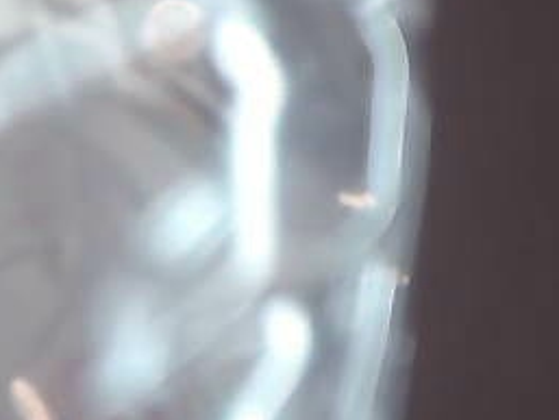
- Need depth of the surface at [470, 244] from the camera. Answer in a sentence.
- Measured from the camera, the surface at [470, 244] is 60.9 cm away.
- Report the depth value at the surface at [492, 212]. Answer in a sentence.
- The z-distance from the camera to the surface at [492, 212] is 59.7 cm.
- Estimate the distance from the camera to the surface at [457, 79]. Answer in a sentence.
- From where the picture was taken, the surface at [457, 79] is about 56.0 cm away.
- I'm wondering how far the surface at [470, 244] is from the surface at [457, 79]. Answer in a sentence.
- The surface at [470, 244] lies at a distance from the surface at [457, 79] of about 10.5 cm.
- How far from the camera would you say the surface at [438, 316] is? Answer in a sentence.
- Seen from the camera, the surface at [438, 316] lies at a depth of 63.7 cm.
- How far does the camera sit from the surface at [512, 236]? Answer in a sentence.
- In this image, the depth of the surface at [512, 236] is roughly 60.4 cm.
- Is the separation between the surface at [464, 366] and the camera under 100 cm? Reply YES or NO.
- YES.
